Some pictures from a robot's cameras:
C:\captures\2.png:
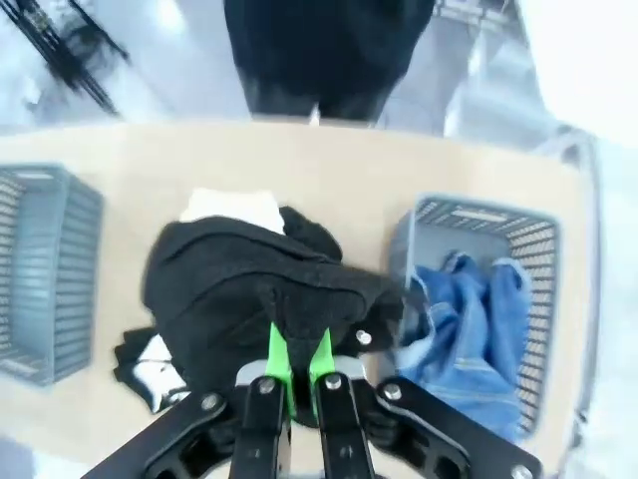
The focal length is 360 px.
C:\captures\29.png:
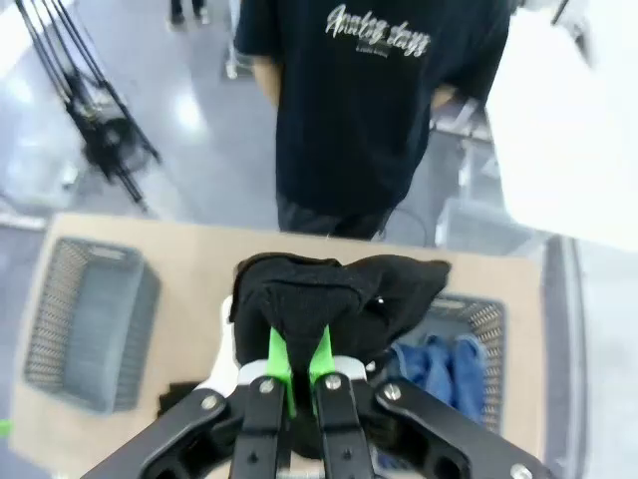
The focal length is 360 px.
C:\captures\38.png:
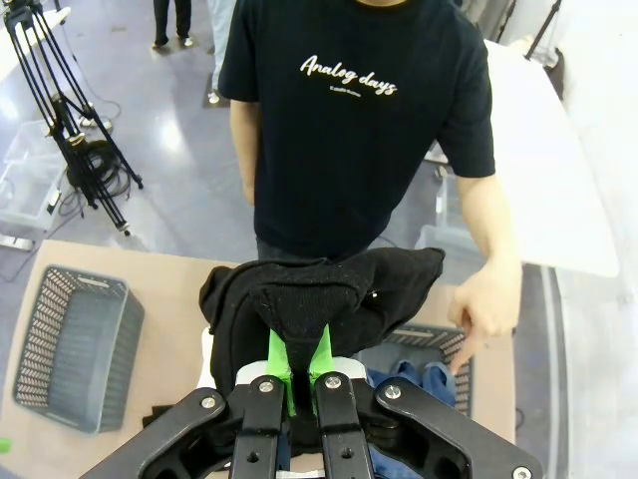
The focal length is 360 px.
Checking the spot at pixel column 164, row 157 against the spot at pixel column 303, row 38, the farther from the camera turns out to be the spot at pixel column 164, row 157.
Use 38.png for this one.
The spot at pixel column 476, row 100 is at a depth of 51.1 cm.
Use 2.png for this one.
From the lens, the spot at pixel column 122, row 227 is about 50.4 cm away.
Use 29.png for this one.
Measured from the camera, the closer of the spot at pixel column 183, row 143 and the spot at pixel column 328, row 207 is the spot at pixel column 328, row 207.
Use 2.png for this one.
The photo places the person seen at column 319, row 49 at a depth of 52.2 cm.
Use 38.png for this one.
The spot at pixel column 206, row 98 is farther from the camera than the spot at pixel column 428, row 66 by 173.0 cm.
